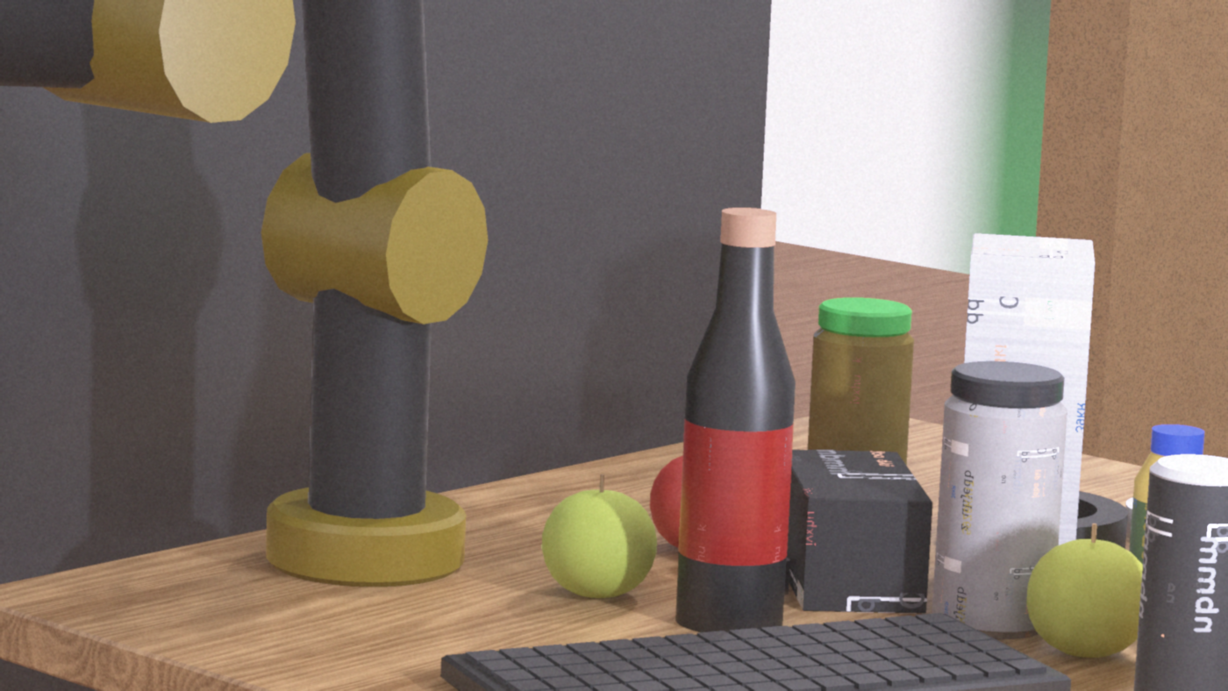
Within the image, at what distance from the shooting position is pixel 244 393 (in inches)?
88.96

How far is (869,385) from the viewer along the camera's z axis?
2168 millimetres

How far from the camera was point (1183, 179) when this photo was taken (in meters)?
5.227

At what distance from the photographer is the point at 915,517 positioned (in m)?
2.003

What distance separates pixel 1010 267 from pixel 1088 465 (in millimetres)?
426

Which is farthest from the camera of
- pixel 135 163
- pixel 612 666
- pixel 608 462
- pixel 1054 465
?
pixel 608 462

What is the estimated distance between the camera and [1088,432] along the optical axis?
5175mm

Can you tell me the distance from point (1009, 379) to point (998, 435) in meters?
0.032

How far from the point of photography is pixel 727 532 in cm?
194.0

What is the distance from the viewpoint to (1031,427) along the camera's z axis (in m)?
1.941

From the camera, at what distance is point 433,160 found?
235.8 cm

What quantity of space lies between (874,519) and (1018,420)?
0.113 m

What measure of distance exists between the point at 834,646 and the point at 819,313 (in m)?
0.360

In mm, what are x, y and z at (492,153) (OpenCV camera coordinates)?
(-82, -130, 2401)

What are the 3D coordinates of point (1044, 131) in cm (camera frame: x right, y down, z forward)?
(62.5, -31.0, 516.7)

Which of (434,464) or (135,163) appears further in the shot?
(434,464)

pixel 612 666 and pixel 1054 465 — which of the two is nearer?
pixel 612 666

